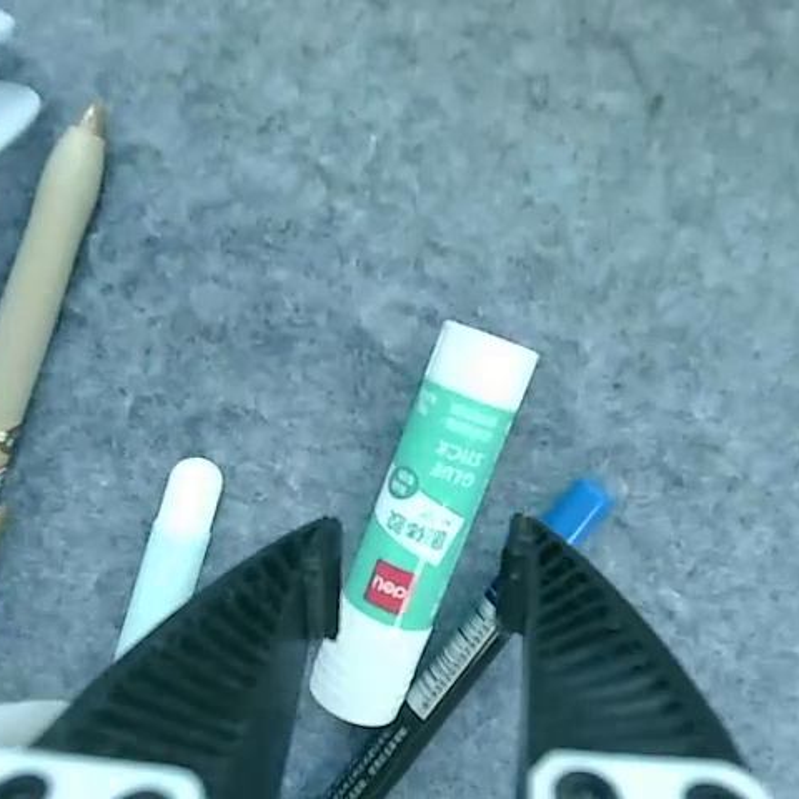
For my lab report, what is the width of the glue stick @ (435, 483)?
Approximately 0.7 inches
